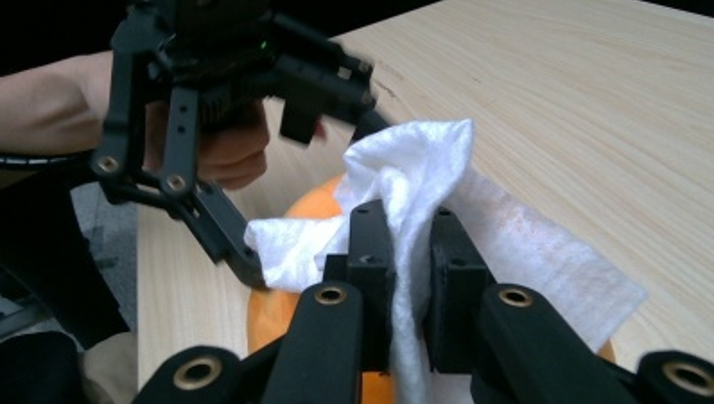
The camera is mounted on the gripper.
depth check: point column 551, row 117 vs point column 417, row 85, which is farther

Point column 417, row 85

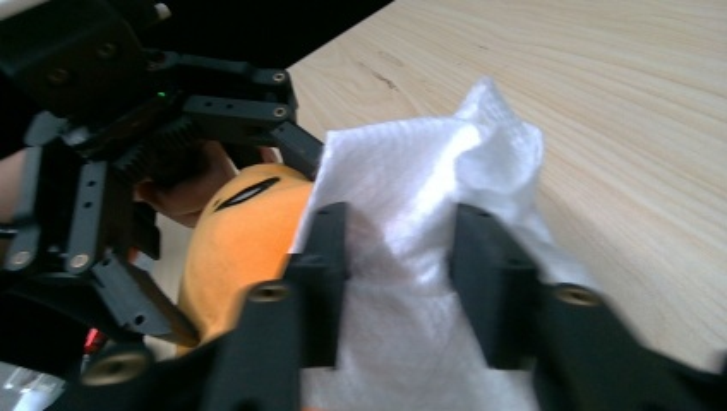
depth check: point column 102, row 252 vs point column 67, row 295, which is farther

Point column 67, row 295

